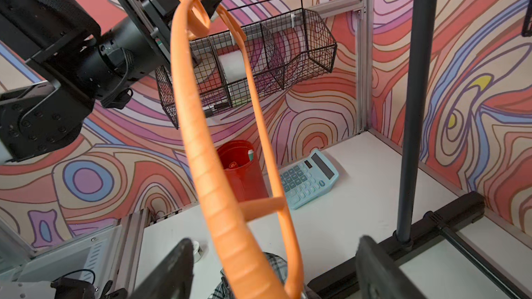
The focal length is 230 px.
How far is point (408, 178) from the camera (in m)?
0.35
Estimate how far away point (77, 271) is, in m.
0.54
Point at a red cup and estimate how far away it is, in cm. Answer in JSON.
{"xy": [241, 169], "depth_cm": 49.6}
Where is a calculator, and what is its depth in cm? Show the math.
Position in the image: (308, 179)
Edges: (295, 163), (318, 196)
Apparent size = √((318 − 295)² + (196 − 163)²) = 40 px
True size ≈ 11.1 cm
Depth = focal length × true size / apparent size = 230 × 11.1 / 40 = 63.8 cm
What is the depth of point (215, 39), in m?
0.53
